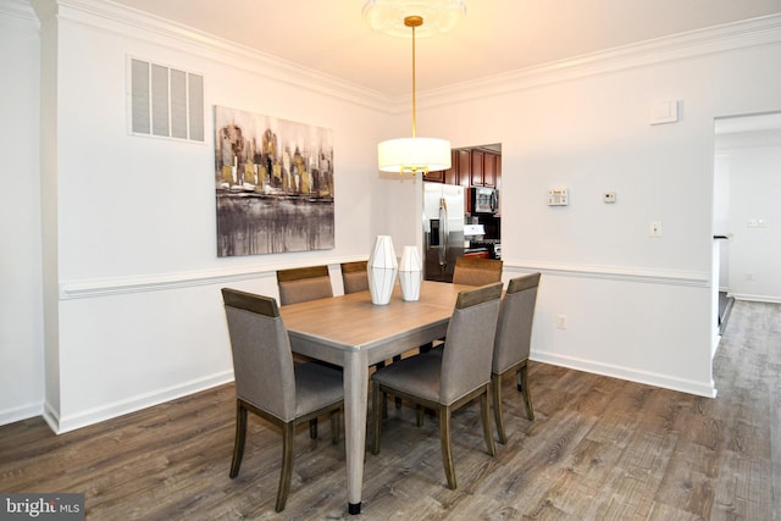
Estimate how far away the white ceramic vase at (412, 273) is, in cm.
286.5
